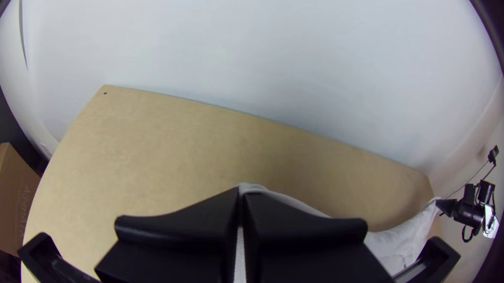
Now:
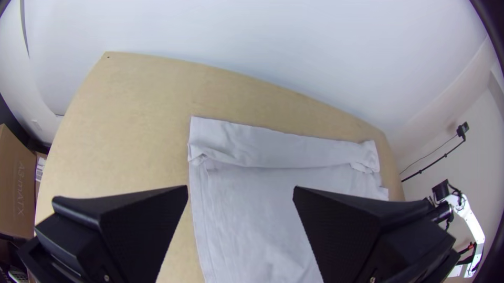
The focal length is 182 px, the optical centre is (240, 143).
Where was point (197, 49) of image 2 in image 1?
[225, 86]
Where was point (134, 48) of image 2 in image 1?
[138, 82]
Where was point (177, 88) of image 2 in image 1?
[196, 150]
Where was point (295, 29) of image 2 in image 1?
[359, 61]
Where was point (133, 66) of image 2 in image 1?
[134, 110]
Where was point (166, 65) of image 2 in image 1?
[181, 109]
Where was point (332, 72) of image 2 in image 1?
[391, 116]
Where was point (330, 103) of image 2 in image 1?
[382, 151]
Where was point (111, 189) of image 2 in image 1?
out of view
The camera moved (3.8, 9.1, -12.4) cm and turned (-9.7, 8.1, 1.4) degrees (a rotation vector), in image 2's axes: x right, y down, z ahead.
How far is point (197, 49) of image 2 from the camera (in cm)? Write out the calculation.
Match in image 1: (225, 86)
Lens distortion: too large to triangulate
Depth by eye ≈ 41.1 cm
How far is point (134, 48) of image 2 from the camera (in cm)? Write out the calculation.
Match in image 1: (138, 82)
Lens distortion: too large to triangulate
Depth by eye ≈ 37.0 cm
